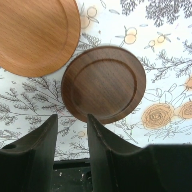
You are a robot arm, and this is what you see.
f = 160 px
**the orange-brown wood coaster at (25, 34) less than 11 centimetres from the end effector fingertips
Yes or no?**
Yes.

